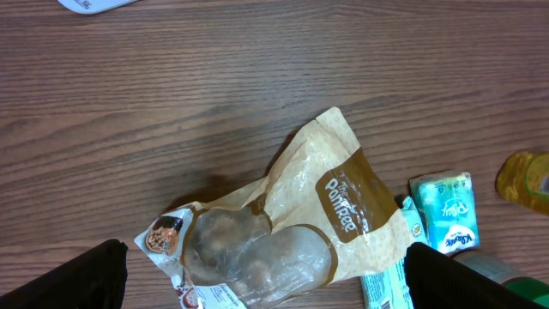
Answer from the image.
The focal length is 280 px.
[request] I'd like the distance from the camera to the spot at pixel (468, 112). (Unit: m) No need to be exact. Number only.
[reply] 0.29
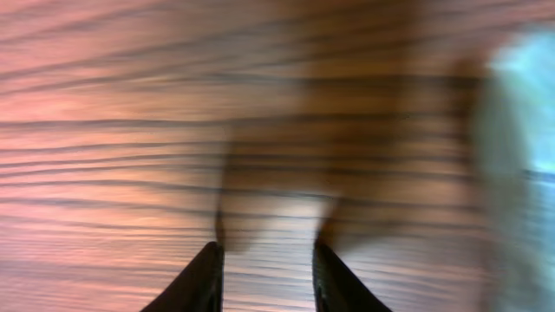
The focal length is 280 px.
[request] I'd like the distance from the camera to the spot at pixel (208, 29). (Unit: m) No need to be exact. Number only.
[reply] 0.07
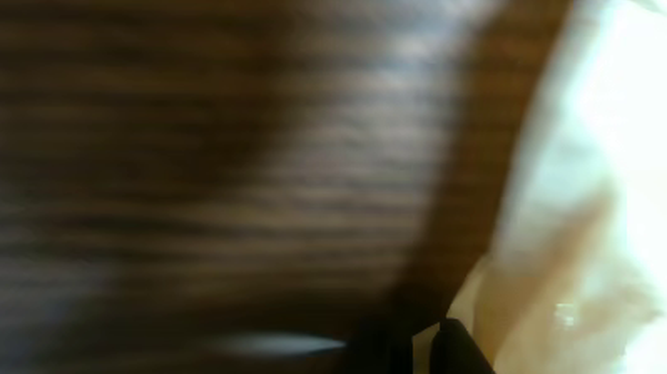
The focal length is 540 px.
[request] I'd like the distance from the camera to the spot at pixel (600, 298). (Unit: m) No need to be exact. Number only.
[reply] 0.10
